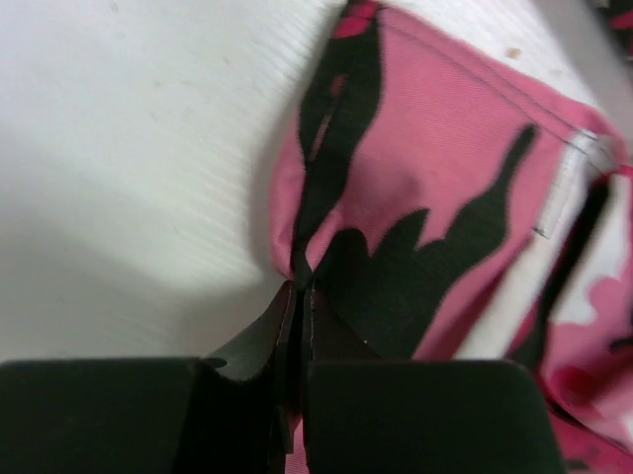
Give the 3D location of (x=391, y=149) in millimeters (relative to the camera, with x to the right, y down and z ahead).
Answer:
(24, -30, 131)

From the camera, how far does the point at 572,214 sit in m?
0.152

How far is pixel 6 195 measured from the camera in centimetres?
12.6

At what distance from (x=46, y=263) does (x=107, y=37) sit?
78 mm

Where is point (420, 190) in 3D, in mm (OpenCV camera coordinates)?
(35, -17, 135)

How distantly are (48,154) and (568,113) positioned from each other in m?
0.187

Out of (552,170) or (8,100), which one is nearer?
(8,100)

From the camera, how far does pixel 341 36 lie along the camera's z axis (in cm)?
13.1

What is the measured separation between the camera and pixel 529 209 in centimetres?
14.6

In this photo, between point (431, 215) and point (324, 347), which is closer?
point (324, 347)

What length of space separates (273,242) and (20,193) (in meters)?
0.084

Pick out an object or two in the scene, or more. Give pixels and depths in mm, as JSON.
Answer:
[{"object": "trousers", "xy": [465, 169], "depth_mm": 139}]

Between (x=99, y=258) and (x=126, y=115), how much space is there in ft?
0.166

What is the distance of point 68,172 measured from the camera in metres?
0.129

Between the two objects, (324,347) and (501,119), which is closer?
(324,347)

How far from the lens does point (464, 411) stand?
0.102ft

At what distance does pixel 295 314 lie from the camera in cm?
11.0

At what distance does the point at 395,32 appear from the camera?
0.424 ft
